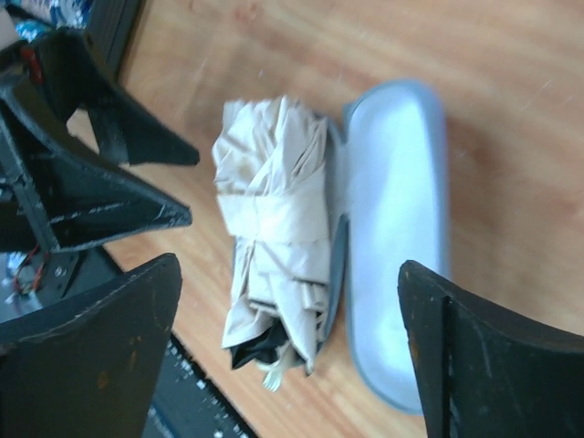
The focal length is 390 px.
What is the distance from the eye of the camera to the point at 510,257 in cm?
21.9

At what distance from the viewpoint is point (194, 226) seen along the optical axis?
1.156 feet

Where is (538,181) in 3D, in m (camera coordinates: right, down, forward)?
(0.138, -0.021, 0.213)

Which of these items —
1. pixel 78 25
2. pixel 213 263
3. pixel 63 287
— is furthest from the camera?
pixel 63 287

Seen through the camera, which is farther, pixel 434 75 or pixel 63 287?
pixel 63 287

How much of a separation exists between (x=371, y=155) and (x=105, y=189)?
6.21 inches

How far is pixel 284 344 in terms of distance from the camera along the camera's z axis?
0.782 ft

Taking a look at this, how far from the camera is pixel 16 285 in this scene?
1.652ft

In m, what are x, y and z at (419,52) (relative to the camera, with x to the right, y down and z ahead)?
(0.083, -0.108, 0.250)

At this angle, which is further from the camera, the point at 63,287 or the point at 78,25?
the point at 63,287

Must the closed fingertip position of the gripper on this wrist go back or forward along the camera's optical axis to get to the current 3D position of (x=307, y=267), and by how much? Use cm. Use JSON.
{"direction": "forward", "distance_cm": 8.7}

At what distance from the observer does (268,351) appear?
0.794ft

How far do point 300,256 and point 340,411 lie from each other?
0.121 metres

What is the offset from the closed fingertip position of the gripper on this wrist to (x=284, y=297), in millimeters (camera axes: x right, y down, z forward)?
(-3, 30, 86)

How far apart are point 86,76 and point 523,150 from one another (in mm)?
287

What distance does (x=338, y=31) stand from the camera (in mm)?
282

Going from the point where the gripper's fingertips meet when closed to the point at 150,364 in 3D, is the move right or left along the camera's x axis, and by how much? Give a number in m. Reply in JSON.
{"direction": "left", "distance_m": 0.042}

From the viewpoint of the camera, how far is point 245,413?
1.036ft

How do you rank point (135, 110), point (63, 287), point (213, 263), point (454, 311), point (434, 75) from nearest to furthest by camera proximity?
point (454, 311)
point (434, 75)
point (135, 110)
point (213, 263)
point (63, 287)

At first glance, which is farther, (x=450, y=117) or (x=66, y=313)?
(x=450, y=117)

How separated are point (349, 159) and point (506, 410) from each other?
198mm

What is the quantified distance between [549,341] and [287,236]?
0.176 metres

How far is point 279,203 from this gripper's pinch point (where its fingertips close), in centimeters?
8.9

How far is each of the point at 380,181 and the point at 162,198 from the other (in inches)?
5.22

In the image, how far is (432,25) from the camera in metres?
0.246

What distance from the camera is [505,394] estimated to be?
6.7cm

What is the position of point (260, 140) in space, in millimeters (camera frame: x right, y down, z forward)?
(-18, -47, 234)
